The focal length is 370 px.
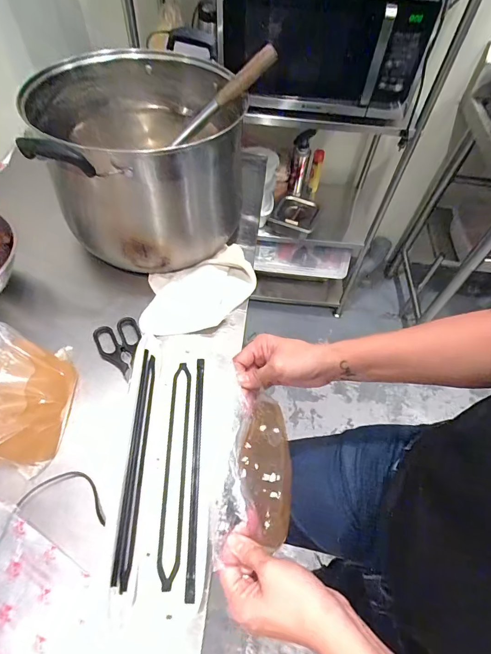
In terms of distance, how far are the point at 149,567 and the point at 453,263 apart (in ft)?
4.60

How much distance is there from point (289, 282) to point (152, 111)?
1.01 metres

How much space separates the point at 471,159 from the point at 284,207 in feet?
2.13

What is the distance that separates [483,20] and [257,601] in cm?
123.8

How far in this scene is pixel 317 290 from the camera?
5.294ft

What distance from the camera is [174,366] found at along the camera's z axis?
1.760 ft

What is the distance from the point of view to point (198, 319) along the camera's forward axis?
0.63 m

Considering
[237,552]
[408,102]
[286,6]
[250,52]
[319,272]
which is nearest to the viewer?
[237,552]

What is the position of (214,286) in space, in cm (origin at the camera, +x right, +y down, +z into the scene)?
(-5.7, -7.4, 66.9)

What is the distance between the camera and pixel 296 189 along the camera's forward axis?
1.40m

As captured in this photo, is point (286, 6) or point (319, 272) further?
point (319, 272)

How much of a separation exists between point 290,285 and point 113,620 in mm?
1369

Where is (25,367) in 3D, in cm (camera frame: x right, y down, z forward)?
(-29.1, 5.4, 49.0)

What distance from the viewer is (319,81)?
3.632 feet

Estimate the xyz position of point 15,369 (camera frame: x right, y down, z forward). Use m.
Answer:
(-0.300, 0.055, 0.483)

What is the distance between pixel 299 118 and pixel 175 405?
32.38 inches

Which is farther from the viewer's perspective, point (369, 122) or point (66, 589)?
point (369, 122)

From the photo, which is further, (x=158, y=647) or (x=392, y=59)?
(x=392, y=59)

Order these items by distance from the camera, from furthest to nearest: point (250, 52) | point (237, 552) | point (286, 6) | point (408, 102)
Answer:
point (250, 52) → point (408, 102) → point (286, 6) → point (237, 552)

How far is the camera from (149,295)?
0.65 metres

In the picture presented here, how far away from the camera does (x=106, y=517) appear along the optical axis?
45.0cm

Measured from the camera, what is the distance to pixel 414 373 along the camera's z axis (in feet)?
1.30

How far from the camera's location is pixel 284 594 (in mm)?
296
